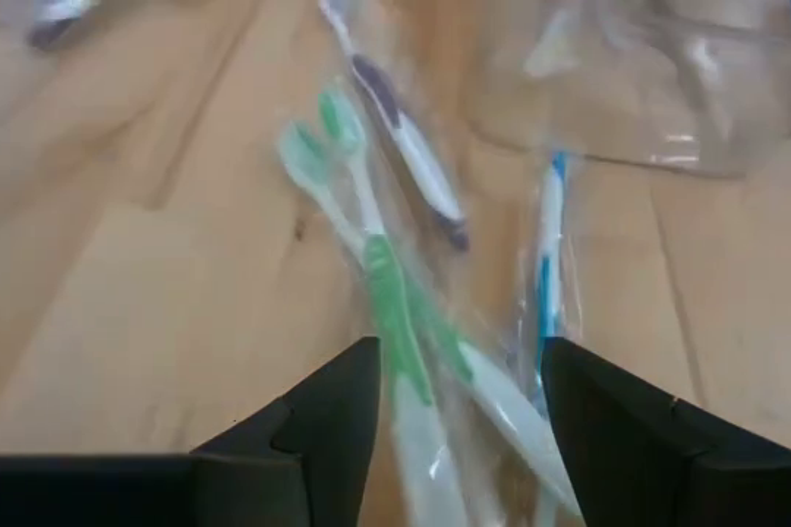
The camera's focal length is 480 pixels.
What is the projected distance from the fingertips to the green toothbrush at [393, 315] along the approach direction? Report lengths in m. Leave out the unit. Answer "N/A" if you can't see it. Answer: 0.052
